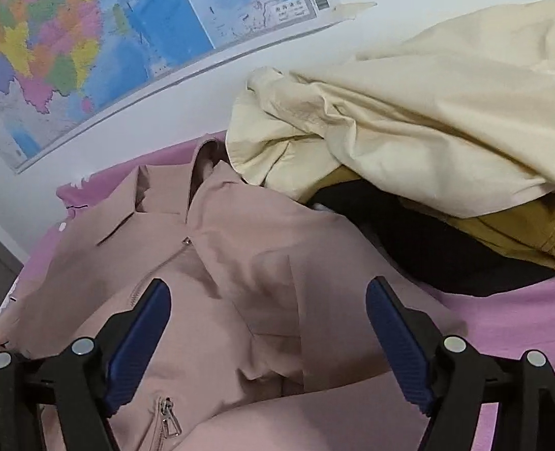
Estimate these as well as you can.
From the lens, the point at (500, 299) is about 0.174 m away.
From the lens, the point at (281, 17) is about 0.270 m away.
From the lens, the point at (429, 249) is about 0.191 m away.
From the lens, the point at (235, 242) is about 0.247 m away.
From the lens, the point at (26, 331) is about 0.315 m away.
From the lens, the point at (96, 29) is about 0.313 m away.
